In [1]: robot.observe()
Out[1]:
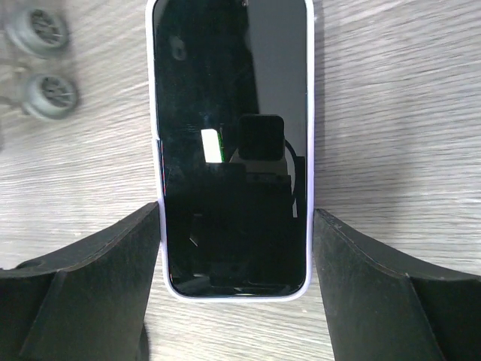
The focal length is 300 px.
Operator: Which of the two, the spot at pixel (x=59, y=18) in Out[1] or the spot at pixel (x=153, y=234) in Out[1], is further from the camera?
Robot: the spot at pixel (x=59, y=18) in Out[1]
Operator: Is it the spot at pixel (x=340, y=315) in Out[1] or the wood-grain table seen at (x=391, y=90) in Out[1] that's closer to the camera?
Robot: the spot at pixel (x=340, y=315) in Out[1]
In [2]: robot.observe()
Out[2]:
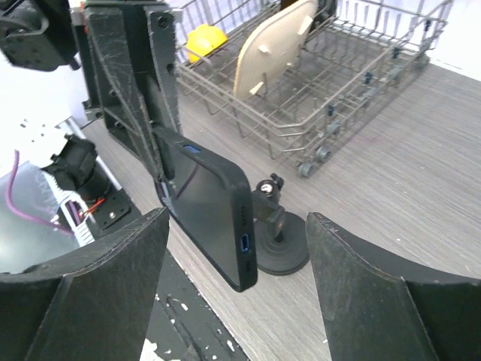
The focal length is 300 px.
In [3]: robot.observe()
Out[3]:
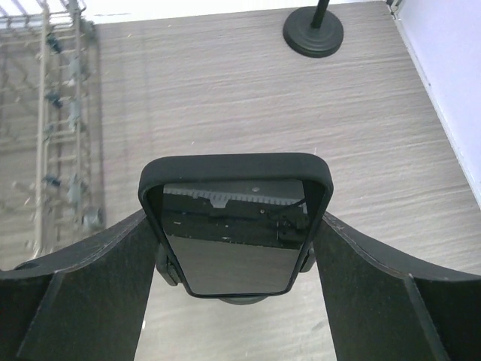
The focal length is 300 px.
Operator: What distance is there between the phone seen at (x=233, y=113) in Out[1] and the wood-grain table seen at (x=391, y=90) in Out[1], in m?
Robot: 0.07 metres
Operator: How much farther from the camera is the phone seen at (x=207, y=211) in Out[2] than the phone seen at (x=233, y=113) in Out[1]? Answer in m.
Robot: 0.03 metres
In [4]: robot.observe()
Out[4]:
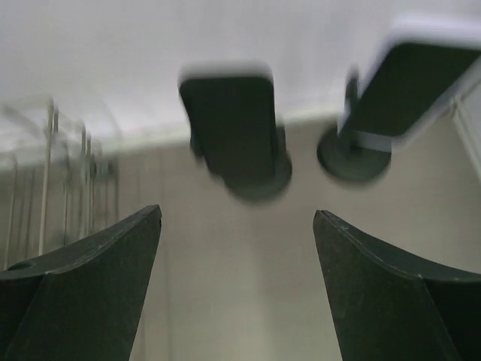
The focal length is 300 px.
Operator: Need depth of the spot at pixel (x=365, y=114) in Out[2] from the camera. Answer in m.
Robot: 0.61 metres
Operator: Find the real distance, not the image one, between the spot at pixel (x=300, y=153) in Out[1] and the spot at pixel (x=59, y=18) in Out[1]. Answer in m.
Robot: 0.22 metres
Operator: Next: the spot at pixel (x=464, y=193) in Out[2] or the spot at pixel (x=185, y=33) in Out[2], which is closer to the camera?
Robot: the spot at pixel (x=464, y=193) in Out[2]
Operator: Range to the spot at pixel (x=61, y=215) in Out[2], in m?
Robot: 0.62 metres
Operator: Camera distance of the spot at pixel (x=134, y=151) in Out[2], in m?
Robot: 0.24 metres
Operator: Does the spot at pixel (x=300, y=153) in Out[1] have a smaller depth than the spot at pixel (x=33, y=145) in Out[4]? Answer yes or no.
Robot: yes
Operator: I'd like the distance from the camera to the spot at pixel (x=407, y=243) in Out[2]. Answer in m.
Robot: 0.46 metres
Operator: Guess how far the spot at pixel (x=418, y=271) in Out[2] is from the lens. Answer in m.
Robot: 0.07 metres
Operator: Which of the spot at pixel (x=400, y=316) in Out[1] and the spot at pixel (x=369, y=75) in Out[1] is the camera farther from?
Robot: the spot at pixel (x=369, y=75) in Out[1]
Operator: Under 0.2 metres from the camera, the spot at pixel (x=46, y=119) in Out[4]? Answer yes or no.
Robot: no
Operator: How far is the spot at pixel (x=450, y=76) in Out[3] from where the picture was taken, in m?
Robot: 0.51 metres
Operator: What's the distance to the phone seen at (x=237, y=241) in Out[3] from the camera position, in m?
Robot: 0.14 metres
